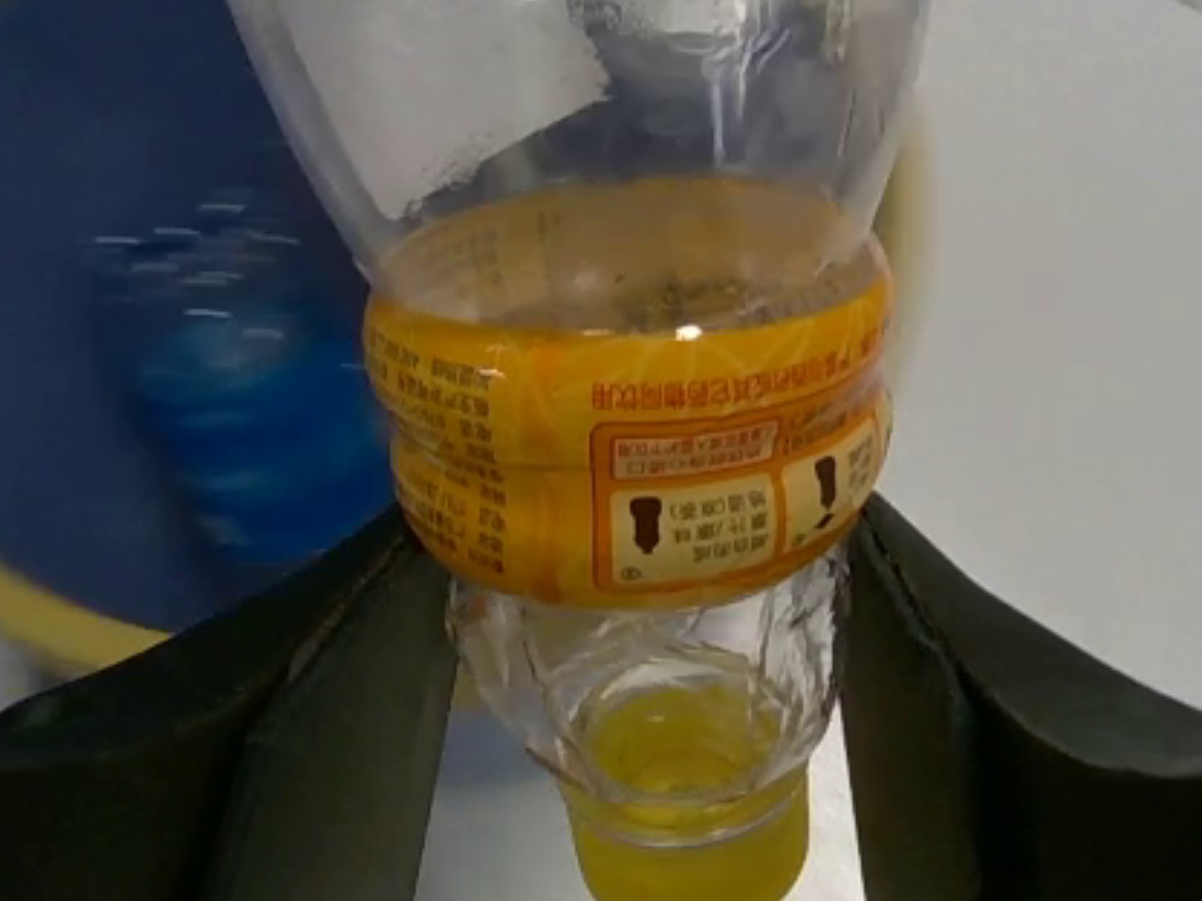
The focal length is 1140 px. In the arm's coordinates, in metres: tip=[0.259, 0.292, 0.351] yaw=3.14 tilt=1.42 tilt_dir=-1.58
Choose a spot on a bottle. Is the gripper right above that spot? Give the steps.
Bottle: at (671, 405)
Where the gripper would land: (633, 862)
Error right in the picture ≈ 0.001 m
Error up in the picture ≈ -0.014 m (measured in the arm's xy plane; from this camera angle, the point appears above the landing spot)
Picture right, in the arm's axes = (cos(yaw), sin(yaw)) = (cos(3.14), sin(3.14)) = (-1.000, 0.002)
Picture up, in the arm's axes = (-sin(yaw), cos(yaw)) = (-0.002, -1.000)
Move = error right × picture right + error up × picture up = 0.001 × (-1.000, 0.002) + (-0.014) × (-0.002, -1.000) = (-0.001, 0.014) m
Target = tip + move = (0.259, 0.292) + (-0.001, 0.014) = (0.258, 0.306) m
Length of the move = √((-0.001)² + 0.014²) = 0.014 m
Lined up (within 0.02 m)? 0.014 < 0.02, so yes
